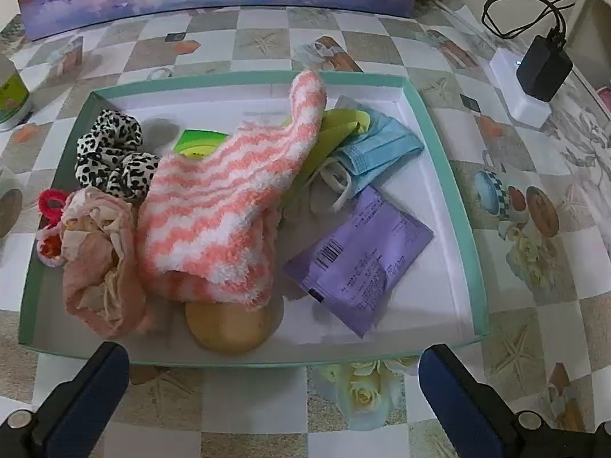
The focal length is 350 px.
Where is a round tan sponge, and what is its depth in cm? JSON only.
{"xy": [231, 325], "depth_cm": 20.4}
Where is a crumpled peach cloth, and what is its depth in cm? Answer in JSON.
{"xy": [100, 263], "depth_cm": 17.0}
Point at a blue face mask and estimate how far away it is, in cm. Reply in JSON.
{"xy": [379, 149], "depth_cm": 24.2}
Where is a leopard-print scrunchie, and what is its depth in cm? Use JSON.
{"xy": [112, 155], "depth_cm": 24.0}
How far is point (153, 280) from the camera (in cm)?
17.5
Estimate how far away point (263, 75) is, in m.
0.281
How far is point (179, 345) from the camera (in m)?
0.208
